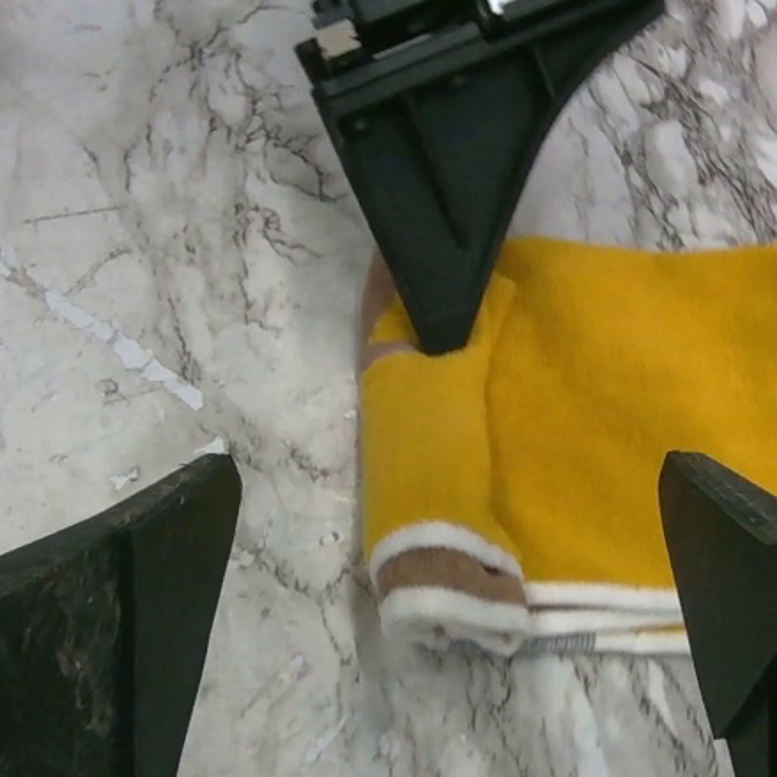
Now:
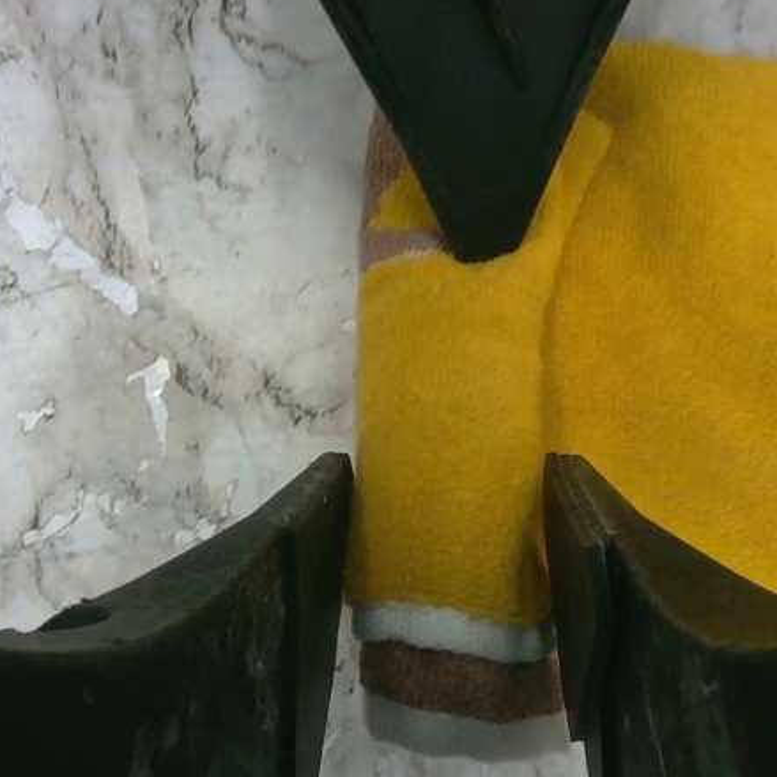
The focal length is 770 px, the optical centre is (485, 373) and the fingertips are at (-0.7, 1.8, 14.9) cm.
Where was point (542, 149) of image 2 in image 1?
[476, 284]
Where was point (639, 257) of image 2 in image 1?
[541, 358]
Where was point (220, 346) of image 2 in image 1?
[260, 429]
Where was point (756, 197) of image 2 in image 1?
[608, 320]
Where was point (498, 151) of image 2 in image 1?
[452, 283]
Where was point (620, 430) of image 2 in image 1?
[539, 467]
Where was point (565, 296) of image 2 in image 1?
[496, 384]
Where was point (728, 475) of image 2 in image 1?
[614, 494]
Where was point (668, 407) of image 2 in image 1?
[569, 451]
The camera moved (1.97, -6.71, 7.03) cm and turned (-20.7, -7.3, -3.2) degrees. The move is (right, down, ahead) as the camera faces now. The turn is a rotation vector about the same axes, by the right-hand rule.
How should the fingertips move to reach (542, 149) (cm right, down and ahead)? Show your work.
Same point in image 1: (476, 284)
Lens distortion: small
Without the rotation = (476, 284) rotated by (20.7, 7.3, 3.2) degrees = (595, -24)
Disparity in y = -24 − 149 = -173 px
Pixels from centre = -24 − 373 = -397 px
Depth = (focal length × move down − pixels from centre × move ahead) ÷ disparity = (770 × (-6.71) − (-397) × 7.03) ÷ (-173) = (-5166.7 − (-2790.91)) ÷ (-173) = -2375.79 ÷ (-173) = 13.7 cm
Right of the camera = (x − centre x) × depth ÷ focal length = (542 − 485) × 13.7 ÷ 770 = 1.0 cm
Down from the camera = (y − centre y) × depth ÷ focal length = (149 − 373) × 13.7 ÷ 770 = -4.0 cm
Offset = (right, down, depth) − fingertips = (1.0, -4.0, 13.7) − (-0.7, 1.8, 14.9) = (1.7, -5.8, -1.2) cm
Between the fingers? no
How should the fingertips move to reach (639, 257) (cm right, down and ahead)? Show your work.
Same point in image 1: (541, 358)
Lens distortion: small
Without the rotation = (541, 358) rotated by (20.7, 7.3, 3.2) degrees = (660, 68)
Disparity in y = 68 − 257 = -189 px
Pixels from centre = 68 − 373 = -305 px
Depth = (focal length × move down − pixels from centre × move ahead) ÷ disparity = (770 × (-6.71) − (-305) × 7.03) ÷ (-189) = (-5166.7 − (-2144.15)) ÷ (-189) = -3022.55 ÷ (-189) = 16.0 cm
Right of the camera = (x − centre x) × depth ÷ focal length = (639 − 485) × 16.0 ÷ 770 = 3.2 cm
Down from the camera = (y − centre y) × depth ÷ focal length = (257 − 373) × 16.0 ÷ 770 = -2.4 cm
Offset = (right, down, depth) − fingertips = (3.2, -2.4, 16.0) − (-0.7, 1.8, 14.9) = (3.9, -4.2, 1.1) cm
Between the fingers? no
